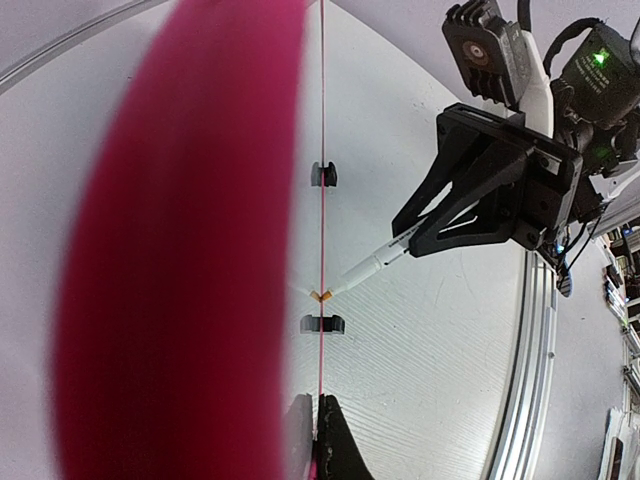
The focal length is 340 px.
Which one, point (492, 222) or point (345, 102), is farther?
point (345, 102)

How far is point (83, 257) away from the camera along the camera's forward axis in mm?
236

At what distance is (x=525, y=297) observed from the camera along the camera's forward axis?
455 millimetres

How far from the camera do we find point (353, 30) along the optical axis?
573mm

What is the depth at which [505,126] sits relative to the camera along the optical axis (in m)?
0.18

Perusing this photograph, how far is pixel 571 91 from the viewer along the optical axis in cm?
17.5

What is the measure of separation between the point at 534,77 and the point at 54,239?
1.182 ft

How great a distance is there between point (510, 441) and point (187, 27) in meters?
0.70

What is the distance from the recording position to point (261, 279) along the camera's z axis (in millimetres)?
297

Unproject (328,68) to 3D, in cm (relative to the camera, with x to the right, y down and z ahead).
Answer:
(2.6, -25.1, 47.5)

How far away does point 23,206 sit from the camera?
0.23 meters

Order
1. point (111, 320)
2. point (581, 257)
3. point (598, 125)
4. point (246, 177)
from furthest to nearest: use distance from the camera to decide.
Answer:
point (581, 257) > point (246, 177) > point (111, 320) > point (598, 125)

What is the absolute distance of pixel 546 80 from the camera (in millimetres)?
144

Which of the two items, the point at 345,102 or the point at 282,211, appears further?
the point at 345,102

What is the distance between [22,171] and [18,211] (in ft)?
0.14

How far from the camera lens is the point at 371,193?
399 mm

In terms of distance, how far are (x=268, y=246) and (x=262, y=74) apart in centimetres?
24.1

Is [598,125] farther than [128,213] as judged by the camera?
No

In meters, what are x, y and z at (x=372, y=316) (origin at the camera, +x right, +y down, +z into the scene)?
(0.061, 0.083, 0.330)

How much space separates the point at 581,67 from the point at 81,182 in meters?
0.41

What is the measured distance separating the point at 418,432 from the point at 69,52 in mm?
585

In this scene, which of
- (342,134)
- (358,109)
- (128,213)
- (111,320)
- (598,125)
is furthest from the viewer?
(358,109)

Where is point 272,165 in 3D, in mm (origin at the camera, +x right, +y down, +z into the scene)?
(-41, -72, 353)
